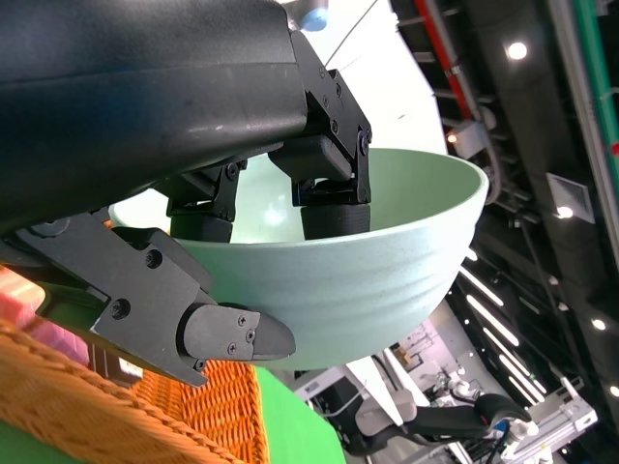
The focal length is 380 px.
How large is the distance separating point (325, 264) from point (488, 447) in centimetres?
270.7

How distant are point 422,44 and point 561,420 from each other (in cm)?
415.4

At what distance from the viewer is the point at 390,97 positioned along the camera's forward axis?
1.83m

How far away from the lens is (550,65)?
321.6 cm

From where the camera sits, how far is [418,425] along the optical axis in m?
1.72

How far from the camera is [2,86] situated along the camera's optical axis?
0.06m

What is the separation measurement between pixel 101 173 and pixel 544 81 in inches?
165.11

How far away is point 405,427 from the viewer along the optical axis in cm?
171.7

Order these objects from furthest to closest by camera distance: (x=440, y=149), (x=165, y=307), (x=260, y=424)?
(x=440, y=149), (x=260, y=424), (x=165, y=307)

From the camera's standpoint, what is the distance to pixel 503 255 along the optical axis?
5.57m

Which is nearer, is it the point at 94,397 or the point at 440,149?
the point at 94,397

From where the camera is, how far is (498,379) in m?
6.05

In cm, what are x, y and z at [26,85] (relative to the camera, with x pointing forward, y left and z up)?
(6.0, 4.7, 2.4)

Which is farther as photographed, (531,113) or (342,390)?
(531,113)

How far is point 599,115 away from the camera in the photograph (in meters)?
2.80

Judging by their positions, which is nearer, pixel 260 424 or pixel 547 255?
pixel 260 424

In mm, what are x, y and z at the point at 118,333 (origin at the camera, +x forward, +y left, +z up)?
(93, 49, -25)

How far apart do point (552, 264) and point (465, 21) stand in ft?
10.94

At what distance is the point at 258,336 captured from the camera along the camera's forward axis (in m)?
0.14

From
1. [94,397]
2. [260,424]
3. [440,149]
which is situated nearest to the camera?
[94,397]

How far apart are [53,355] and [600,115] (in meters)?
3.57

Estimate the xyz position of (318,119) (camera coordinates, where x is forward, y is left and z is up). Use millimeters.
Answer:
(138, -1, 42)

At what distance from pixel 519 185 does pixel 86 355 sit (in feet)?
18.22
